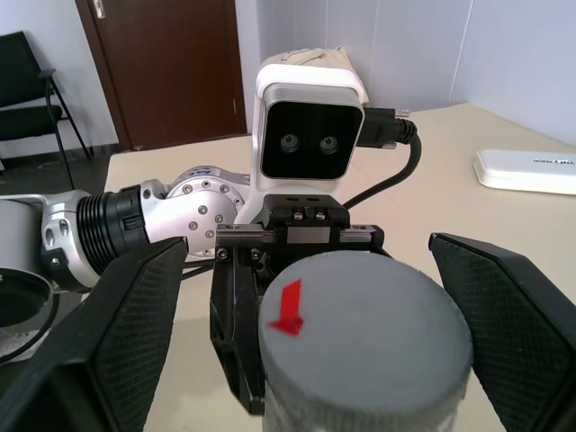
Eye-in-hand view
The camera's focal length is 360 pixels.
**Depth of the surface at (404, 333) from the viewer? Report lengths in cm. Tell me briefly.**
The surface at (404, 333) appears at a camera distance of 7.8cm.

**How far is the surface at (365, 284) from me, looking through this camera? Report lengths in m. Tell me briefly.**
From the lens, the surface at (365, 284) is about 0.088m away.

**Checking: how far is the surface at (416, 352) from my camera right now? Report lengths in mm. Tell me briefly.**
Looking through the camera, the surface at (416, 352) is about 75mm away.

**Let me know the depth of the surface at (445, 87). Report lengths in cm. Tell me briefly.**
The distance from the camera to the surface at (445, 87) is 84.1cm.

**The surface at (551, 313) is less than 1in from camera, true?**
No

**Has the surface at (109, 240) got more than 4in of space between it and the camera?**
Yes

